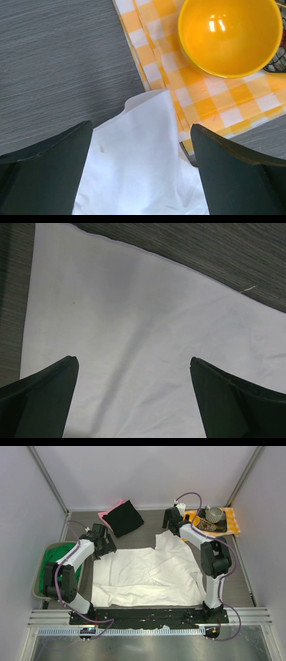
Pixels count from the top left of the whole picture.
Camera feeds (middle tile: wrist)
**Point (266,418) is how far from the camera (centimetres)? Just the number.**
6

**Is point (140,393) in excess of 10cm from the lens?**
Yep.

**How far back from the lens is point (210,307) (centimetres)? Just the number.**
22

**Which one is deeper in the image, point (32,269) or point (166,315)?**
point (166,315)

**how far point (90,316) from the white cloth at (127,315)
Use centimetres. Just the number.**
4

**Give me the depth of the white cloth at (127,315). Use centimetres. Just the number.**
21

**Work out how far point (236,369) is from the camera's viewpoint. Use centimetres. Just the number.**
27

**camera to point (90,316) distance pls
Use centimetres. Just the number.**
20

